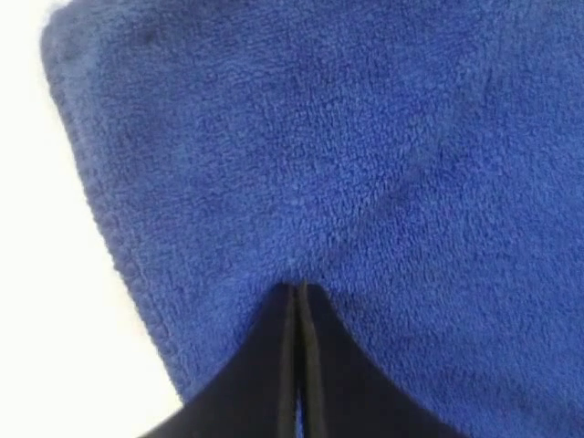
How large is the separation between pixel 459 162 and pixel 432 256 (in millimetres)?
25

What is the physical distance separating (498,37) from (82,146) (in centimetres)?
10.6

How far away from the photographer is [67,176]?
0.114 meters

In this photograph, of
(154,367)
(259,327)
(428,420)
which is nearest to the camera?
(428,420)

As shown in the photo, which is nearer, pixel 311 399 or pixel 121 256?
pixel 311 399

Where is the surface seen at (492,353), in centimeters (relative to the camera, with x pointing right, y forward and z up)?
(5.5, 12.3, -4.2)

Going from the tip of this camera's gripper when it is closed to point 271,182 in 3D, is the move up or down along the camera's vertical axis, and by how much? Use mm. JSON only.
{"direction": "up", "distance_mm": 36}

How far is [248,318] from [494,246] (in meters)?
0.067

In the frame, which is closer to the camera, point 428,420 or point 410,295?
point 428,420

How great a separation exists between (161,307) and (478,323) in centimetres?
8.3

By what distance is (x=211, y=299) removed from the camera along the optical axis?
0.370 ft

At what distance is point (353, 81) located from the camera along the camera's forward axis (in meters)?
0.113

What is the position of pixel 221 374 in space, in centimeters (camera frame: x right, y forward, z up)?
(-1.2, 7.7, -3.0)

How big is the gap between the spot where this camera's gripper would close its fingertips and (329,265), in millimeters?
18

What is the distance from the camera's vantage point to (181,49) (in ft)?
0.356

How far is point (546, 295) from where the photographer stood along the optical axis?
0.402 feet

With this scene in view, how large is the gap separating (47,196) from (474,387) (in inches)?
4.85

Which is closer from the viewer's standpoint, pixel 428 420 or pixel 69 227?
pixel 428 420

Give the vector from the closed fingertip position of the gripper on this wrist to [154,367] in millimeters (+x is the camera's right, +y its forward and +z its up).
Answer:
(-38, 1, -13)

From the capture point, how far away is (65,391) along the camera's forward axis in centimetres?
11.8

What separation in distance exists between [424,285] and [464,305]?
0.013m

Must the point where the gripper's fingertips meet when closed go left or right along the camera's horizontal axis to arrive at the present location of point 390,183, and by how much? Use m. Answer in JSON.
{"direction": "right", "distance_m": 0.023}

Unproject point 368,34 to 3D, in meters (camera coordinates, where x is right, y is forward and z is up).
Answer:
(0.019, 0.112, 0.041)

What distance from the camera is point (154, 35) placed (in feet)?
0.351

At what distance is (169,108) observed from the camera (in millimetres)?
110

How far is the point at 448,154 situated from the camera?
0.116 m

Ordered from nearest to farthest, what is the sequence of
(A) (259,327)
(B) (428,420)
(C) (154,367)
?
(B) (428,420), (A) (259,327), (C) (154,367)
